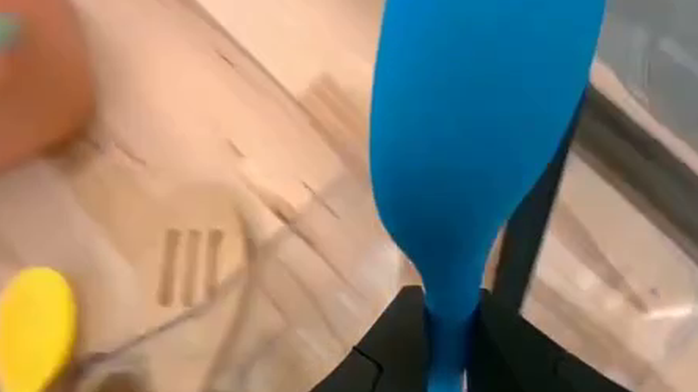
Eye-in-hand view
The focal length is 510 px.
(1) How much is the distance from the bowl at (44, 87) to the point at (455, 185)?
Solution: 25.7 cm
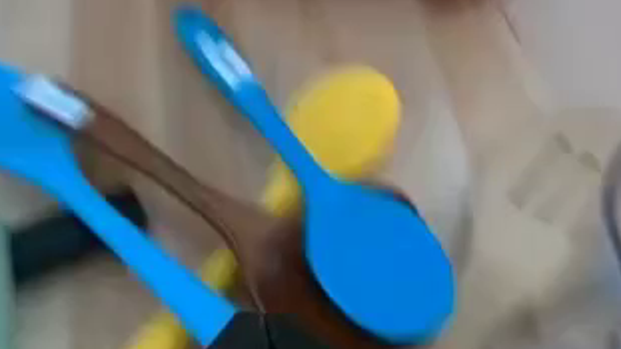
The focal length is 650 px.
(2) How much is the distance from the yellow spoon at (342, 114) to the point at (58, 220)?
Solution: 12.8 cm
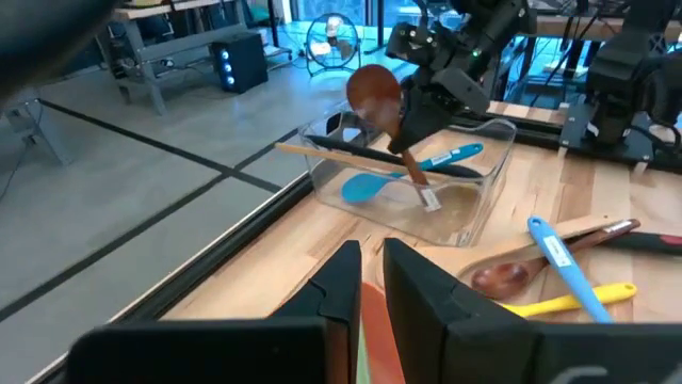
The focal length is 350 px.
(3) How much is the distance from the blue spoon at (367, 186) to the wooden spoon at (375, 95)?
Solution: 13.1 cm
